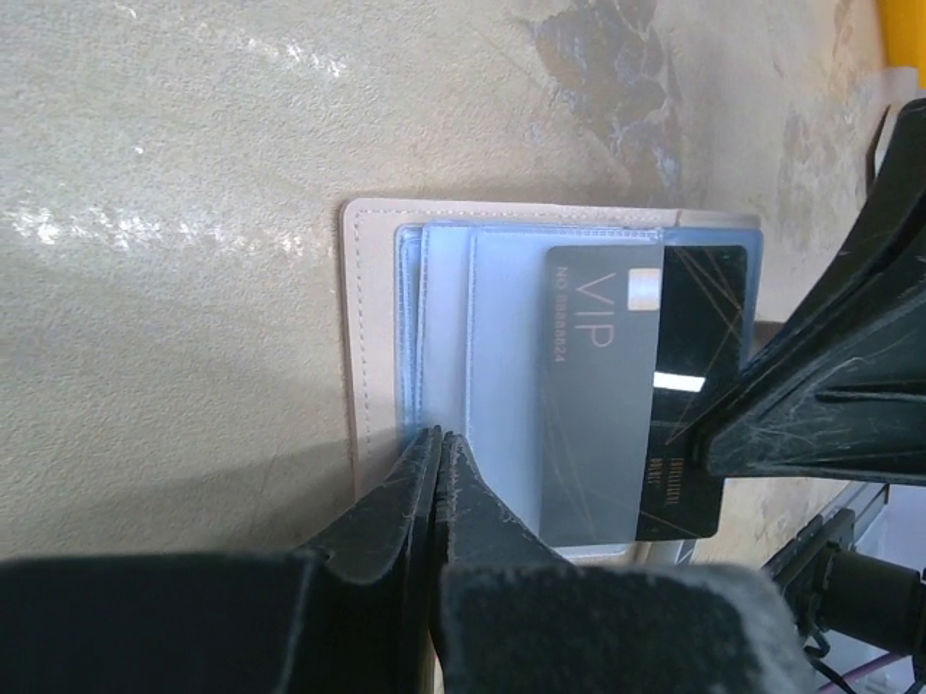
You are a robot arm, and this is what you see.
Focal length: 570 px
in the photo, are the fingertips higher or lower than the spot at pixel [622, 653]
higher
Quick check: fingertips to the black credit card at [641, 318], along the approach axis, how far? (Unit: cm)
about 2.4 cm
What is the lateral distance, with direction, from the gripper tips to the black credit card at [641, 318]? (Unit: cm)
5.3 cm right
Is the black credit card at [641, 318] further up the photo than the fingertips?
yes
